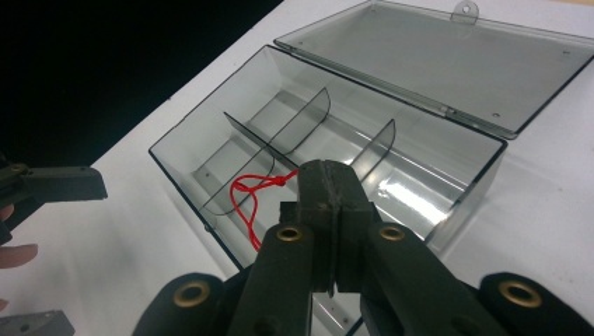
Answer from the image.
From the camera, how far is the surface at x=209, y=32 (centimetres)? I'd estimate 37.6 cm.
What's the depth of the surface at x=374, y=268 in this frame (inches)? That's 2.6 in.
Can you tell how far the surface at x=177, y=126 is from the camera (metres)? It's 0.215 m away.
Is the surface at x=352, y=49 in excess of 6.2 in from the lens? Yes
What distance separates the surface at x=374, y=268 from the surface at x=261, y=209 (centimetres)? roughly 14.4 cm
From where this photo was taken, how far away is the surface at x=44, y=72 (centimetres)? Maybe 30.6 cm.
